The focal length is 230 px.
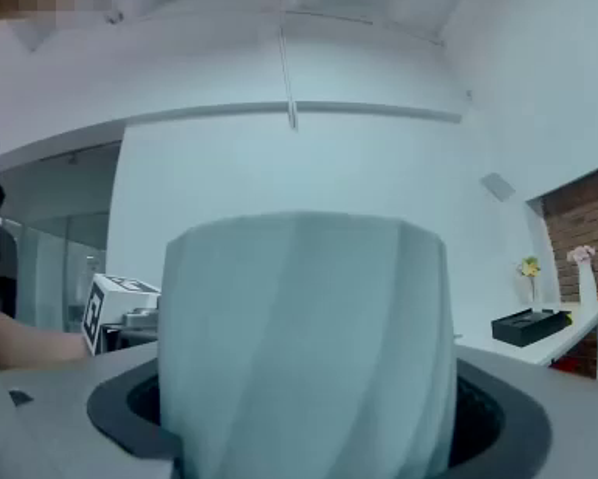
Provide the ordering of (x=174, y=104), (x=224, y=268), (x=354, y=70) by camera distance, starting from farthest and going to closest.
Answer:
1. (x=354, y=70)
2. (x=174, y=104)
3. (x=224, y=268)

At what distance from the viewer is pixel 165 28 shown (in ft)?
3.909

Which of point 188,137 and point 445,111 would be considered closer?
point 188,137

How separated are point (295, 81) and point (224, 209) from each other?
849mm

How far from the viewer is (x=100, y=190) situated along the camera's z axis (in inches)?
67.21

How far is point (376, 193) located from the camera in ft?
3.801

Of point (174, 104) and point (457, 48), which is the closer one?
point (174, 104)

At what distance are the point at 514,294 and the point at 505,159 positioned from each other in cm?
88.2

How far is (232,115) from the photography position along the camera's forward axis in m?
1.162

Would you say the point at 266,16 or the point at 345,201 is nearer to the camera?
the point at 345,201

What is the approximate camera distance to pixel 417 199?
1175 millimetres

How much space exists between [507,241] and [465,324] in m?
0.625

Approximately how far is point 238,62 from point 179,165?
0.740m

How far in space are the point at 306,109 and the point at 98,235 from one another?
200.3 cm

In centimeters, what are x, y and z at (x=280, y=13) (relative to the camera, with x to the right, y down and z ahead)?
(-16.1, -167.5, 130.1)

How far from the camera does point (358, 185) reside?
3.794 ft

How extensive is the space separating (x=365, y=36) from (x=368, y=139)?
93.0cm

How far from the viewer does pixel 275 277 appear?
0.059m

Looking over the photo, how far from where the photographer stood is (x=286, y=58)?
4.007 feet

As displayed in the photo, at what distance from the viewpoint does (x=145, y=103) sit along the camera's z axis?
1083 millimetres

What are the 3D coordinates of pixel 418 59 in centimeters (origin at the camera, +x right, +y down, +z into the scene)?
(88.8, -132.8, 133.4)

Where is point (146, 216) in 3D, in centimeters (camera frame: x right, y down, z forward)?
(-73.6, -9.8, 102.7)

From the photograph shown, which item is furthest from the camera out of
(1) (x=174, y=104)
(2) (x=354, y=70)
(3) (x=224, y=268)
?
(2) (x=354, y=70)
